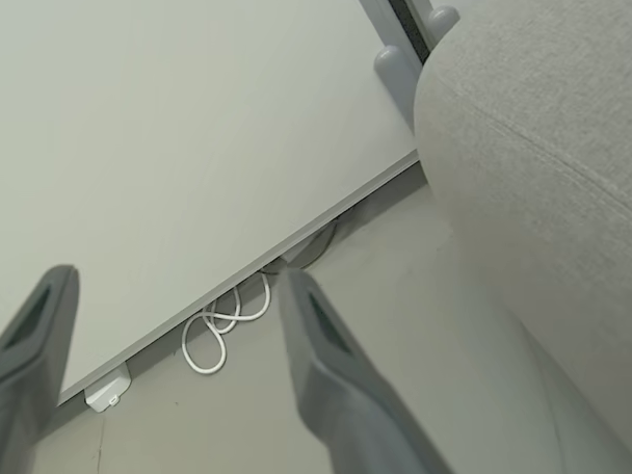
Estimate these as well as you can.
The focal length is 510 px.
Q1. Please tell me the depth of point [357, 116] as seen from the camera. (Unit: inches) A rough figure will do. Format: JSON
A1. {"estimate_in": 30}

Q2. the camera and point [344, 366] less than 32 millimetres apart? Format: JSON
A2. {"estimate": false}

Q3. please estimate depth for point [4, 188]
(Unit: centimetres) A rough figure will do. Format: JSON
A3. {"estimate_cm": 65}

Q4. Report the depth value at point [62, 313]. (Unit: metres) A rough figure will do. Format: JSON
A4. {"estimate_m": 0.08}

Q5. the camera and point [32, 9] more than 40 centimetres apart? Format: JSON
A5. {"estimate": true}

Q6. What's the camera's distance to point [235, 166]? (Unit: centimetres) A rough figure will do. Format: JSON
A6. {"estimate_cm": 74}

